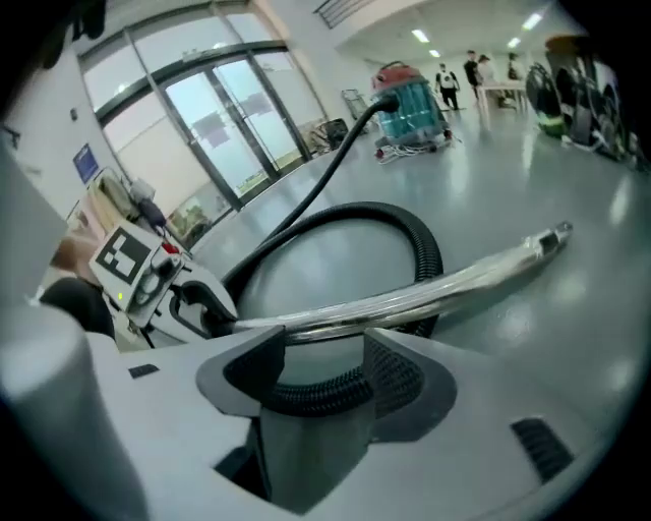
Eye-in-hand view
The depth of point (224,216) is 2.06m.
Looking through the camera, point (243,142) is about 1.98m away.
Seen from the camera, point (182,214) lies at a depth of 1.69m.
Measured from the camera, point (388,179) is 0.52m away.
